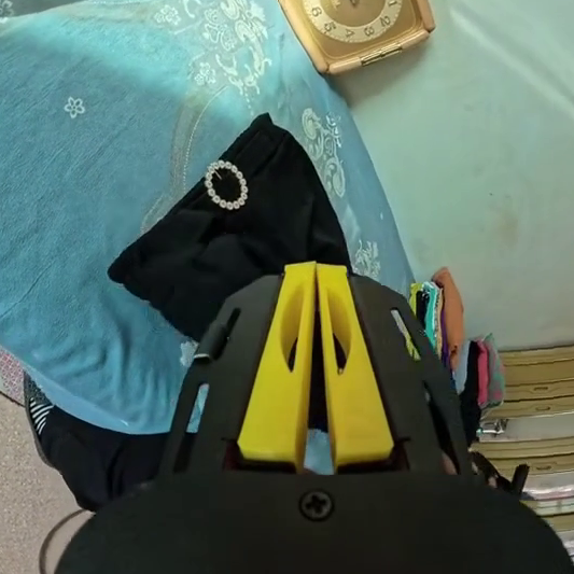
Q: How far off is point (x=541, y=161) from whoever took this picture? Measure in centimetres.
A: Around 93.6 cm.
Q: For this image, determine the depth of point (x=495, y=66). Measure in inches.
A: The camera is 29.5 in from point (x=495, y=66).
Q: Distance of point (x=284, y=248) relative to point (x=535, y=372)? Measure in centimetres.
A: Looks like 246.5 cm.
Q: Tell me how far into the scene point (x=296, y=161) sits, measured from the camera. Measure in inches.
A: I'd say 26.3 in.
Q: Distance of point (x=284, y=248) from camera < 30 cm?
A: No.
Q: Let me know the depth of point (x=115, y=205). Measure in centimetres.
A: Roughly 35.5 cm.
